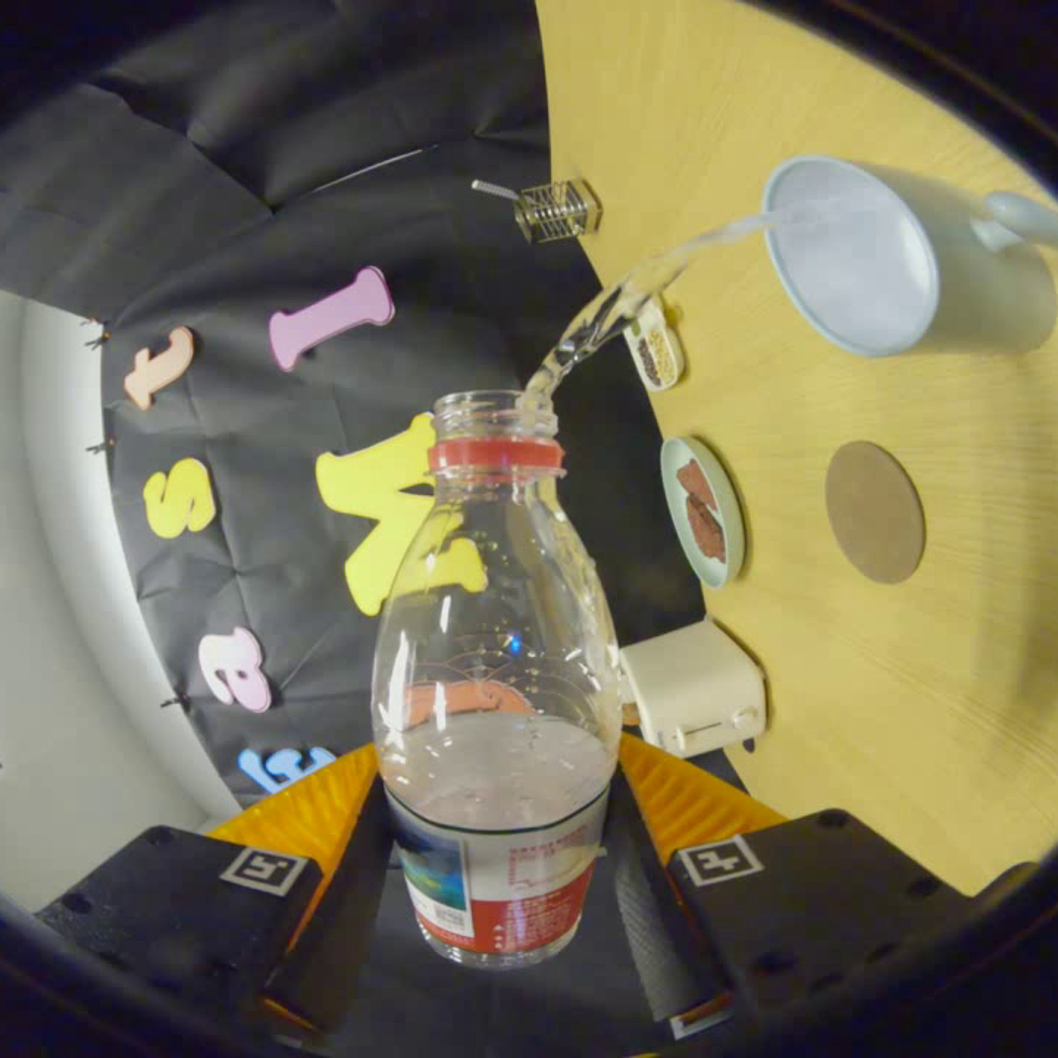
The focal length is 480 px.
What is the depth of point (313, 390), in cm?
88.5
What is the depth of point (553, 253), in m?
0.72
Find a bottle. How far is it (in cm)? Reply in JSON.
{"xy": [498, 651], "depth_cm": 9.2}
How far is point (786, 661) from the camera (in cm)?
43.6
